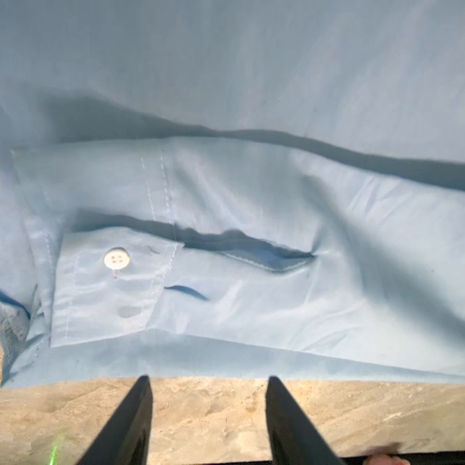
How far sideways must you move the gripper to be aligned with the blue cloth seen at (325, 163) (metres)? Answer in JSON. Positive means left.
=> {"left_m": -0.060}
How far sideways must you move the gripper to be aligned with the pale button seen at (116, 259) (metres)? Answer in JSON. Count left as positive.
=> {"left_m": 0.039}
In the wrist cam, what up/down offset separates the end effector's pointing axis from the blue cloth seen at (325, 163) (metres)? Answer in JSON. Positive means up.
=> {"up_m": 0.061}
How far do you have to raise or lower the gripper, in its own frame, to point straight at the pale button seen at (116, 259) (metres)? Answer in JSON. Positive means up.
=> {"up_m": 0.028}
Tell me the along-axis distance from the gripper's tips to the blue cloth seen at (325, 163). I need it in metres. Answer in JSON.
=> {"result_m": 0.069}
